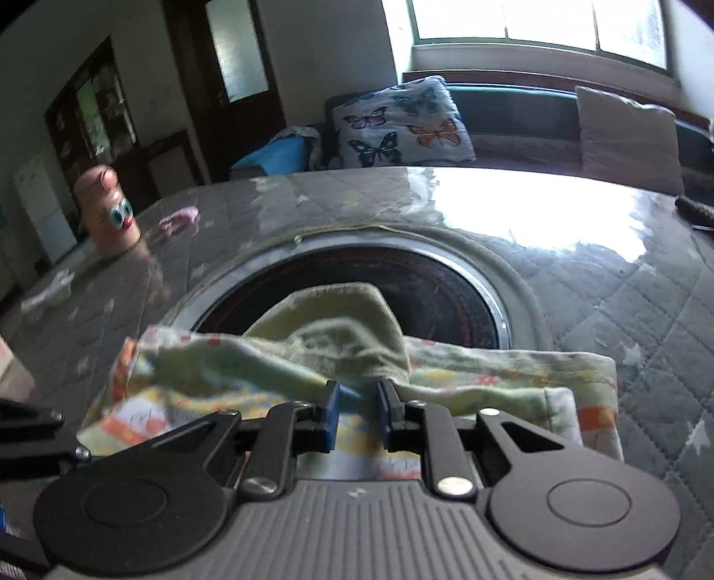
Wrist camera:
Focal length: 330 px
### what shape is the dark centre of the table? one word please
round

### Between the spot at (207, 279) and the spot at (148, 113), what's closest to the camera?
spot at (207, 279)

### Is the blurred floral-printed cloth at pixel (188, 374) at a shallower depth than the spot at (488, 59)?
Yep.

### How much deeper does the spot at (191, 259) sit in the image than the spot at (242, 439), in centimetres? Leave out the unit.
28.0

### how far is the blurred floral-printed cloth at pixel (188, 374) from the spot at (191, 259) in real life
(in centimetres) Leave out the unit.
22.1

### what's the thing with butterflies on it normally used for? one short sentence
it's a cushion for leaning on or resting against when you sit.

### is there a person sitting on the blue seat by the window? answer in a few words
no, nobody's sitting there

